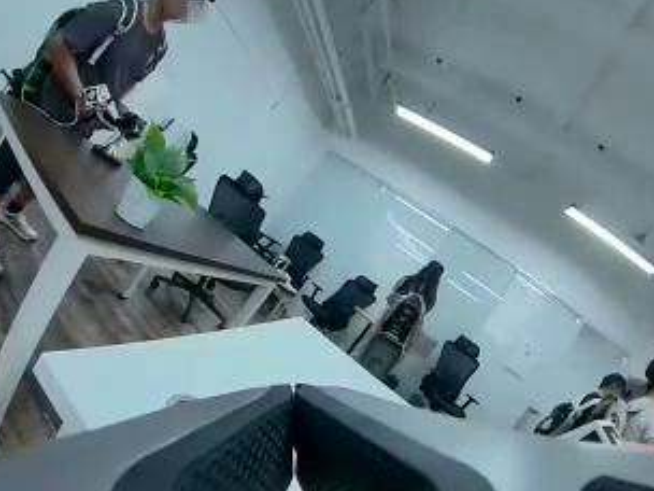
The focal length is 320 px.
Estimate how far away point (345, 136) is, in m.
5.045
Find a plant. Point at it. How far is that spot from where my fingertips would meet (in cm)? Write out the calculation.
Where the fingertips would meet: pixel (312, 373), depth ~ 11.0 cm
Plant: pixel (162, 164), depth ~ 70.8 cm
Forward = object depth - fingertip depth = 70.8 - 11.0 = 59.8 cm
Right of the fingertips ~ -29.8 cm
Down from the fingertips ~ -18.8 cm
Straight-line distance = sqrt(forward**2 + right**2 + down**2) = sqrt(59.8**2 + (-29.8)**2 + (-18.8)**2) = 69.4 cm
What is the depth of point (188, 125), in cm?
306.9
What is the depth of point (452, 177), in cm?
434.5
